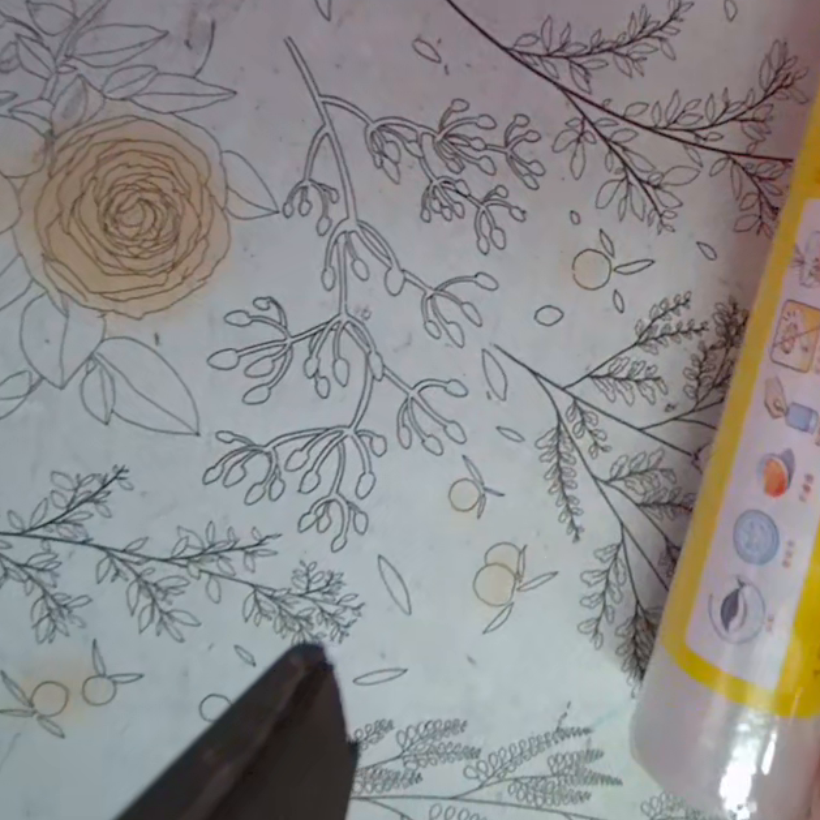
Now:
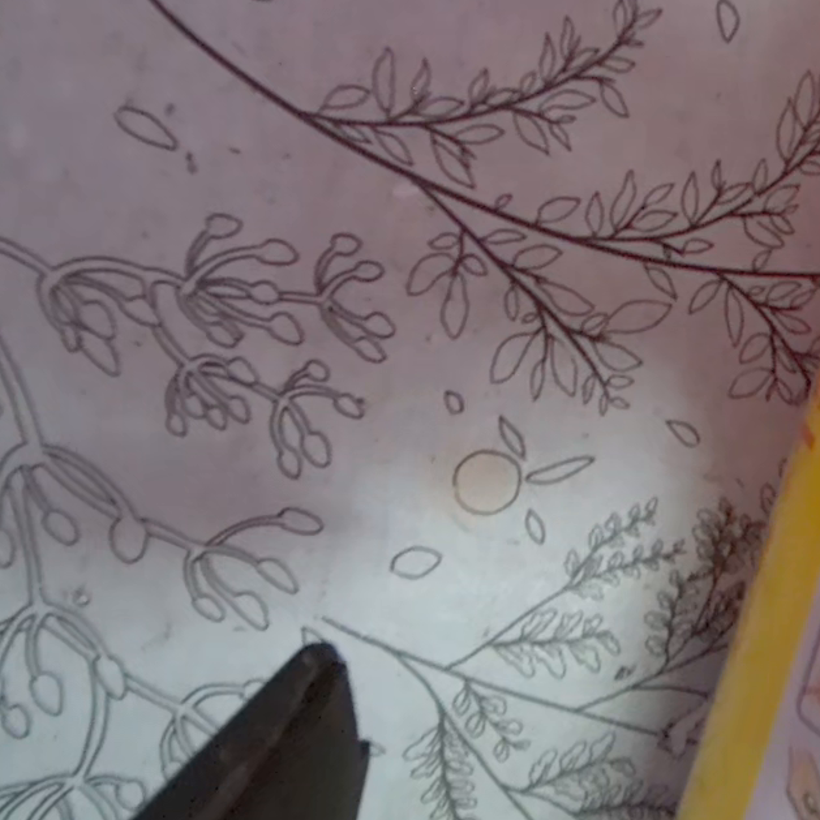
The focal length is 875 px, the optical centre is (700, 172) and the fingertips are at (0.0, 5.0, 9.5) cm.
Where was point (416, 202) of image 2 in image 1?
[559, 99]
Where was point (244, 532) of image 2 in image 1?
[455, 284]
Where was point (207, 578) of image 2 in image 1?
[433, 310]
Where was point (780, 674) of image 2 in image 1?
[761, 346]
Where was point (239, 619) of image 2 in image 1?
[448, 339]
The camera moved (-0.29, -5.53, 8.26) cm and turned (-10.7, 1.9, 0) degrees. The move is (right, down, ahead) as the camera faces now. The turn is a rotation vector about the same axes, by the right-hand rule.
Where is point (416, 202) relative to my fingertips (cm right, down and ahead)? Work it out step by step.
Match in image 1: (559, 99)
Lens distortion: small
Corrected for the turn = (559, 99) rotated by (10.7, -1.9, 0) degrees = (524, -71)
Shift in y = -71 - 202 = -273 px
Pixels from centre = -71 - 172 = -243 px
Depth = (focal length * move down - pixels from centre * move ahead) / shift = (875 * (-5.53) - (-243) * 8.26) / (-273) = (-4838.75 - (-2007.18)) / (-273) = -2831.57 / (-273) = 10.4 cm
Right of the camera = (x - centre x) * depth / focal length = (416 - 700) * 10.4 / 875 = -3.4 cm
Down from the camera = (y - centre y) * depth / focal length = (202 - 172) * 10.4 / 875 = 0.4 cm
Offset = (right, down, depth) - fingertips = (-3.4, 0.4, 10.4) - (0.0, 5.0, 9.5) = (-3.4, -4.6, 0.9) cm
Would the fingertips close on that exact spot? no
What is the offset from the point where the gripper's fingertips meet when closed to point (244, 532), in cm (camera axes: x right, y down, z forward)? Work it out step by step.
Match in image 1: (455, 284)
Lens distortion: small
Corrected for the turn = (455, 284) rotated by (10.7, -1.9, 0) degrees = (425, 120)
Shift in y = 120 - 532 = -412 px
Pixels from centre = 120 - 172 = -52 px
Depth = (focal length * move down - pixels from centre * move ahead) / shift = (875 * (-5.53) - (-52) * 8.26) / (-412) = (-4838.75 - (-429.52)) / (-412) = -4409.23 / (-412) = 10.7 cm
Right of the camera ≈ -5.6 cm
Down from the camera ≈ 4.1 cm
Offset = (right, down, depth) - fingertips = (-5.6, 4.1, 10.7) - (0.0, 5.0, 9.5) = (-5.6, -0.9, 1.2) cm
Would the fingertips close on that exact spot? no
